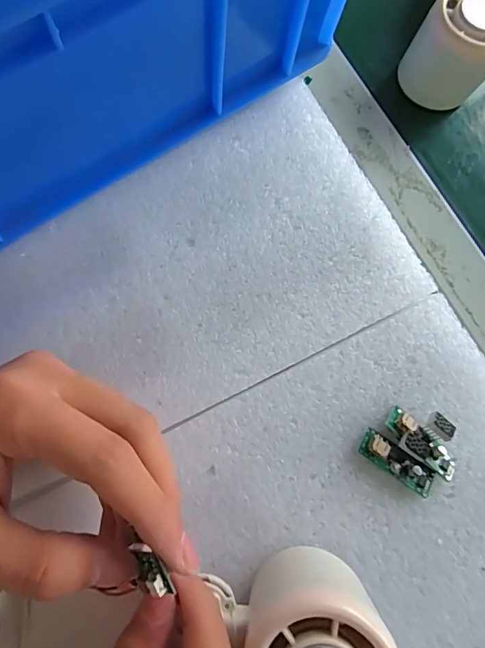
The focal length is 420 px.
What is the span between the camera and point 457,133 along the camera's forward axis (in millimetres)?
303

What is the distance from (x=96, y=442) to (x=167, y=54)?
16.9 centimetres

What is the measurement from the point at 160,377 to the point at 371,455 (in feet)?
0.366

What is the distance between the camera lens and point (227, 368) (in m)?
0.221

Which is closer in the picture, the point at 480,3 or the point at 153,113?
the point at 153,113

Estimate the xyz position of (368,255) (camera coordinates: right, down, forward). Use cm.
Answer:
(6.9, -3.9, 23.8)

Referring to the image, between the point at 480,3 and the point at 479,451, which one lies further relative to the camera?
the point at 480,3

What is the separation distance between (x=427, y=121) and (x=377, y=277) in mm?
150

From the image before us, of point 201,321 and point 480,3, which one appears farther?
point 480,3

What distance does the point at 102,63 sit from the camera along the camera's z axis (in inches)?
6.31

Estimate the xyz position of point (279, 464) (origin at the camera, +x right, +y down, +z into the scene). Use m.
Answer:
(0.017, 0.069, 0.216)

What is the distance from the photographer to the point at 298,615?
158 millimetres

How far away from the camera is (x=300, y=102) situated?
250 millimetres

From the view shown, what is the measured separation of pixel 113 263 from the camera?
0.226 metres

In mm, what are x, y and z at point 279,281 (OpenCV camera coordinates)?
(19, -24, 232)

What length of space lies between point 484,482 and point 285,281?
0.456 ft

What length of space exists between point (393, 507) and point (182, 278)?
15.6 cm

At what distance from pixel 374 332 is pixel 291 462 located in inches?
3.13

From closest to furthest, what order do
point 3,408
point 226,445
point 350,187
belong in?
1. point 3,408
2. point 226,445
3. point 350,187

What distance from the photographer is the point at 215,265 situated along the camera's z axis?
0.230m

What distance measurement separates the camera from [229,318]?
22.6 centimetres

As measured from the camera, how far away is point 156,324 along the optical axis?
0.221 metres

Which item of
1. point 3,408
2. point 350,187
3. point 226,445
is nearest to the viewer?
point 3,408
